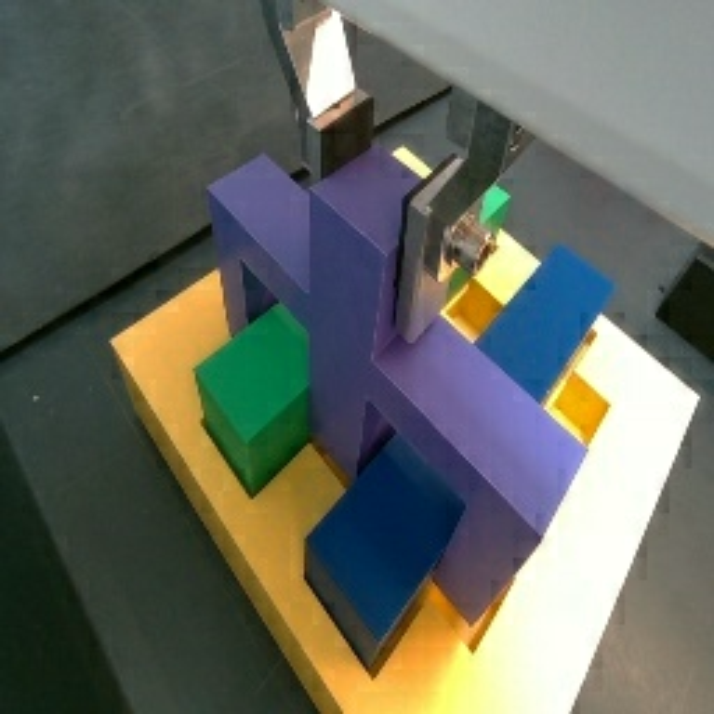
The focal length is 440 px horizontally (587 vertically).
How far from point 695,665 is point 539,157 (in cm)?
36.2

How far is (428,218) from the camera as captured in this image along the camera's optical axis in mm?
106

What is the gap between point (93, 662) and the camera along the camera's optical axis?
182 millimetres

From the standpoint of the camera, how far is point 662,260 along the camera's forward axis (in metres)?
0.398

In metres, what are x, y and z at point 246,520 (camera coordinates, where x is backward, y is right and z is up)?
(-0.184, -0.043, -0.051)

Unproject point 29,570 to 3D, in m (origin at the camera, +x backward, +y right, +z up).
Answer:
(-0.183, -0.135, -0.067)

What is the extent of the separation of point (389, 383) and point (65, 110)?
0.267 meters

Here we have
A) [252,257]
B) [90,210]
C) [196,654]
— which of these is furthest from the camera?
[90,210]

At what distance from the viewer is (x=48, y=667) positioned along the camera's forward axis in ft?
0.514

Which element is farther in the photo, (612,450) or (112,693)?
(612,450)

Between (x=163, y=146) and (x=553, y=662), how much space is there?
32.8cm

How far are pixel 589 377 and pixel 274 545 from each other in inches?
7.30

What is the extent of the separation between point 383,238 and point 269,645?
16.5 cm

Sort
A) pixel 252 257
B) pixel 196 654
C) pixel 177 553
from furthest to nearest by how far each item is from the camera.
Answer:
pixel 177 553 > pixel 196 654 > pixel 252 257

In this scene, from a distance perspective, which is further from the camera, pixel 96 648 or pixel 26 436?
pixel 26 436

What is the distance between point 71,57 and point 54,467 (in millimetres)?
194

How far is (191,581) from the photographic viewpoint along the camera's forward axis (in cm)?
22.0

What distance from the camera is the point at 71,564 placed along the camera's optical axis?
21.7 cm

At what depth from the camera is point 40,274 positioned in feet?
0.891

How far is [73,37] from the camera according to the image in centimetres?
27.6

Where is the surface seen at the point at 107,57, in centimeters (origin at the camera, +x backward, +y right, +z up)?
(-28.8, -16.1, 15.1)

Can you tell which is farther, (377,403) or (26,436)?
(26,436)

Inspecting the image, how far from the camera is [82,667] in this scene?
6.77 inches
